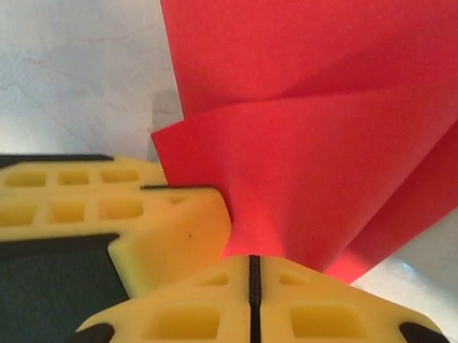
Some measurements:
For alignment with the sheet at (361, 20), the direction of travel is right.
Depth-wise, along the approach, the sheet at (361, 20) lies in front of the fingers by 2.0 centimeters.
